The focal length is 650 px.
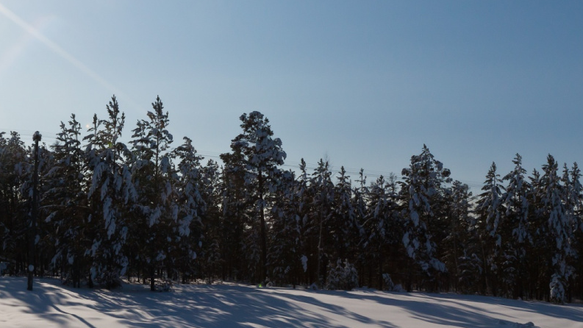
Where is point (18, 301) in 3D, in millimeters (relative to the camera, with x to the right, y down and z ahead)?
(-12090, 6115, 26788)

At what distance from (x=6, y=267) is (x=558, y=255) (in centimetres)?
4421

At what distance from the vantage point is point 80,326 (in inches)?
835

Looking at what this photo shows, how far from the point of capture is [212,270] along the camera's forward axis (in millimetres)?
60219

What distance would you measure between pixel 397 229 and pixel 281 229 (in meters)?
9.48

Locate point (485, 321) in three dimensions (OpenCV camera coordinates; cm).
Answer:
(885, 744, 3146)

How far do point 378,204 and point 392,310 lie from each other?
73.8 ft

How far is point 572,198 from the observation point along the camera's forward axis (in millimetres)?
61951

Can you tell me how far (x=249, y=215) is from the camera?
51.4 meters

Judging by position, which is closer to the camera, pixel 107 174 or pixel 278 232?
pixel 107 174

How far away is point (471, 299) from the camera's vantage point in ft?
137

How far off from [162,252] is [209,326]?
12970 mm

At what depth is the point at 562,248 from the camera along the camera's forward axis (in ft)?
176

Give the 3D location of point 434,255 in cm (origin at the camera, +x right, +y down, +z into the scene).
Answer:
(1151, 780, 5580)

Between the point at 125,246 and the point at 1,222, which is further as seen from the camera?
the point at 1,222

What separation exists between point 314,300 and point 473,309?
27.5ft

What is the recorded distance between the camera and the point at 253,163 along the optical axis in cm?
4554

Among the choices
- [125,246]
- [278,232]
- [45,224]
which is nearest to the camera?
[125,246]

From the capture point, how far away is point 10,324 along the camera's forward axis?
20276mm

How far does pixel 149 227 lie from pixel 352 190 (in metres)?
25.6

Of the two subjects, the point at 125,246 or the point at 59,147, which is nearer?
the point at 125,246

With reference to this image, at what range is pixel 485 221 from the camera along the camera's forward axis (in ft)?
191

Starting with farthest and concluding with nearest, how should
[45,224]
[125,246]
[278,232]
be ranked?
[278,232], [45,224], [125,246]
